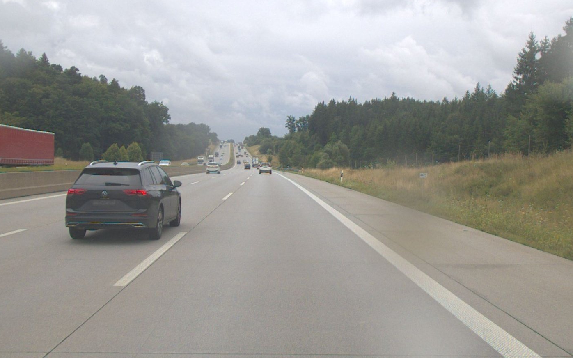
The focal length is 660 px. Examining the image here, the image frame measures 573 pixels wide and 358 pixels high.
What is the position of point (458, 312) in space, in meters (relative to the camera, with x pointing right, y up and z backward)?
(1.79, -1.33, -6.96)

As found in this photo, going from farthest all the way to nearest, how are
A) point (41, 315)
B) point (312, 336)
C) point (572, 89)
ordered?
point (572, 89), point (41, 315), point (312, 336)

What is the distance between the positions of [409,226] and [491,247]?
13.1 ft

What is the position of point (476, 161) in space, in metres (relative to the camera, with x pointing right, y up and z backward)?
(10.19, 0.90, -35.47)

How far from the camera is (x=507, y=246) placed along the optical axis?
1246cm

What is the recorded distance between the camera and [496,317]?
6.75 m

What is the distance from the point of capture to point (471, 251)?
11682mm

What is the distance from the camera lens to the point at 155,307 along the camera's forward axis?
22.9ft

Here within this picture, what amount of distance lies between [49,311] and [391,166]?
5201 centimetres

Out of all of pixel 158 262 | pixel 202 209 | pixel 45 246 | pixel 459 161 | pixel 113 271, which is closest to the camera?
pixel 113 271

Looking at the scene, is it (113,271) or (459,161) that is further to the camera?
(459,161)

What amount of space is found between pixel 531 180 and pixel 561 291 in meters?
21.0

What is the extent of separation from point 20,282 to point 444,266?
234 inches

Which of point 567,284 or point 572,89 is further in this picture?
point 572,89

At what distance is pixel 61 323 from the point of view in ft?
20.5

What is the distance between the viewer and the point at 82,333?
19.5 feet

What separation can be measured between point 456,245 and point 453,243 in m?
0.35

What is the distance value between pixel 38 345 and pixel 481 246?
29.3 ft

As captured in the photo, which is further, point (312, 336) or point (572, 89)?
point (572, 89)

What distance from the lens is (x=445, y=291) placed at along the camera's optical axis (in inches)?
316

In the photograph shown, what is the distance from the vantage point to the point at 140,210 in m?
10.7

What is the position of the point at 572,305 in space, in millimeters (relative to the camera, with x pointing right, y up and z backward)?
(3173, -1332, -7377)

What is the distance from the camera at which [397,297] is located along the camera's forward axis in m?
7.75
